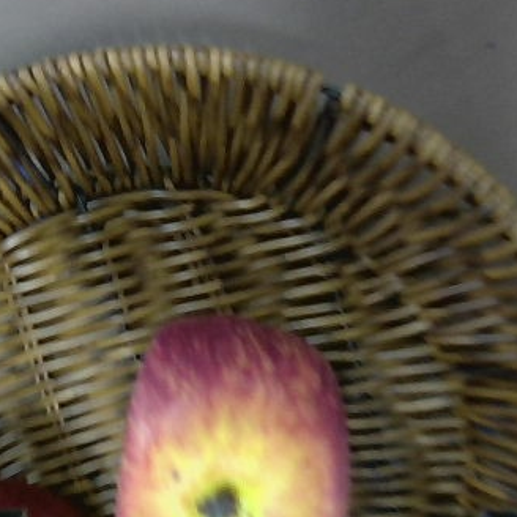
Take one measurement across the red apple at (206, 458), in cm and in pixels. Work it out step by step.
Physical span ≈ 5.3 cm
Endpoints: (125, 447), (348, 479)
Span in the image = √((348 − 125)² + (479 − 447)²) = 225 px
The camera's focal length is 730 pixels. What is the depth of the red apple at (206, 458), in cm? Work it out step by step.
Depth = focal length × physical span / span in the image = 730 × 5.3 / 225 = 17.2 cm
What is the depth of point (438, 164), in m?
0.176
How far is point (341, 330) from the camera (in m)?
0.221
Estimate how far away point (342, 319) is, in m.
0.219
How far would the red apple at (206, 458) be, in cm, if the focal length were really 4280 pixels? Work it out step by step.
Depth = focal length × physical span / span in the image = 4280 × 5.3 / 225 = 100.8 cm
